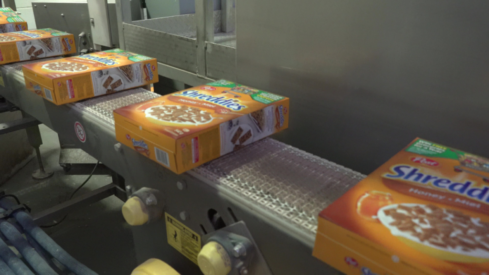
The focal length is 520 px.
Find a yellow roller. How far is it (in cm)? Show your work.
Location: (154, 269)
Endpoints: (134, 269), (179, 273)
Size in pixels = √((179 - 134)² + (273 - 269)²) = 45 px
Actual size ≈ 7.4 cm
Depth = focal length × actual size / size in pixels = 520 × 7.4 / 45 = 85.5 cm
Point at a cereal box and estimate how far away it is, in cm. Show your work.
Location: (200, 122)
Endpoints: (117, 136), (287, 110)
Size in pixels = √((287 - 117)² + (136 - 110)²) = 172 px
Actual size ≈ 30.0 cm
Depth = focal length × actual size / size in pixels = 520 × 30.0 / 172 = 90.7 cm
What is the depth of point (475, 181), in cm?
73.2
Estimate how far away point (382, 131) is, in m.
0.984
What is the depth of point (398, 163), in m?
0.771
